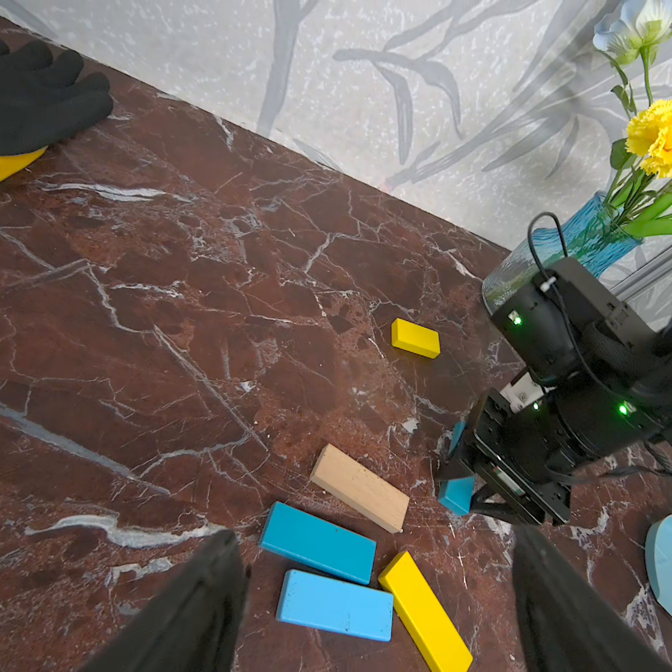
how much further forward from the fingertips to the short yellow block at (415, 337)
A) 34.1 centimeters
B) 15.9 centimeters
A
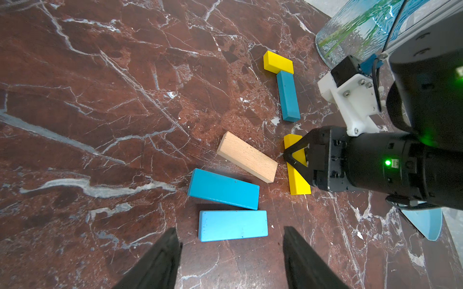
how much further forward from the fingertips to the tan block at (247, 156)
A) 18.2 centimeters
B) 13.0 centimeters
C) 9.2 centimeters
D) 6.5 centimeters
B
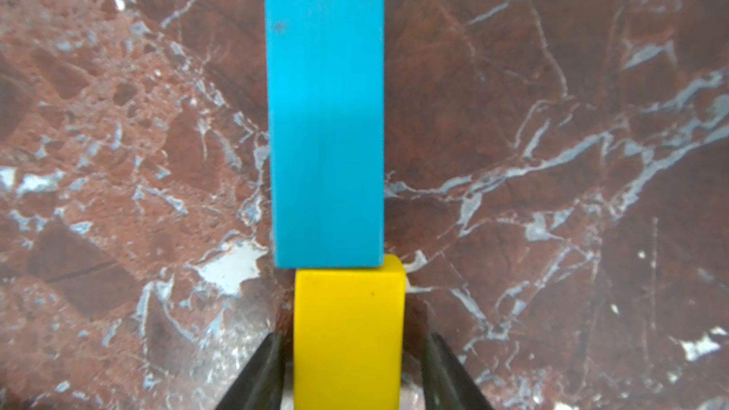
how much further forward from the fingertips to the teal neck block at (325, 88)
1.4 centimeters.
